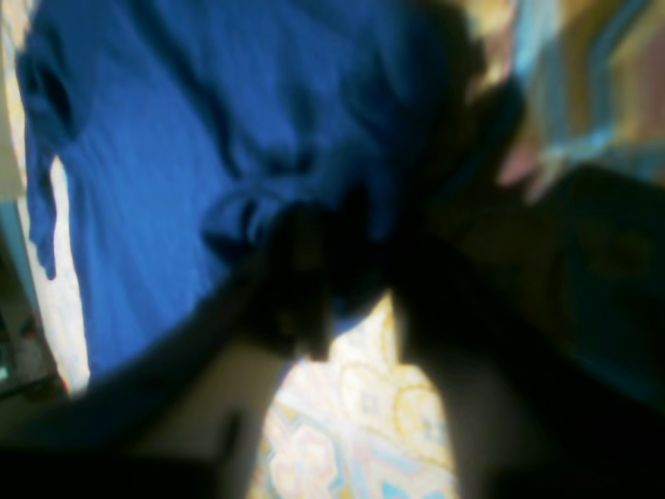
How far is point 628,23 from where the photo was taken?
67mm

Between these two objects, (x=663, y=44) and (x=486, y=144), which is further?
(x=486, y=144)

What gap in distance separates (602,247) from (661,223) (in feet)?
0.037

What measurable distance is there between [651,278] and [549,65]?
4.9 cm

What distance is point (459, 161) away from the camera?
0.300 ft

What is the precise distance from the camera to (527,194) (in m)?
0.087

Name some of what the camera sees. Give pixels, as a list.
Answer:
- T-shirt (188, 138)

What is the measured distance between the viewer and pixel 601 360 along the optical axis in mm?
84

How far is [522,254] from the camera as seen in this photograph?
91mm

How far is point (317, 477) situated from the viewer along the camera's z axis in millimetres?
180

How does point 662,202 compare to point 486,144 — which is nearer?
point 662,202

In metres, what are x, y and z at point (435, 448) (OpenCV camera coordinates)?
(0.034, 0.066, 0.123)

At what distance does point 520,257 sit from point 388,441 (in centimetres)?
8.7

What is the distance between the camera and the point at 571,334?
87 millimetres

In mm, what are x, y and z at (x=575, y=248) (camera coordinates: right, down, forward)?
(55, 0, 82)

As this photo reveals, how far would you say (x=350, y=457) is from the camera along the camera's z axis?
157 millimetres

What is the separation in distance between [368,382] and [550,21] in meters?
0.119
